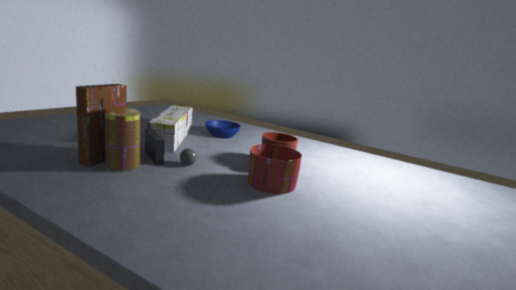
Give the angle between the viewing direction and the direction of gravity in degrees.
74 degrees.
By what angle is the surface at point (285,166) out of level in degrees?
89 degrees.
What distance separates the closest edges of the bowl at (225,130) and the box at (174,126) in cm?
5.0 centimetres.
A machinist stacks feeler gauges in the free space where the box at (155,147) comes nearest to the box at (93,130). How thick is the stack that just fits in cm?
4.5 centimetres.
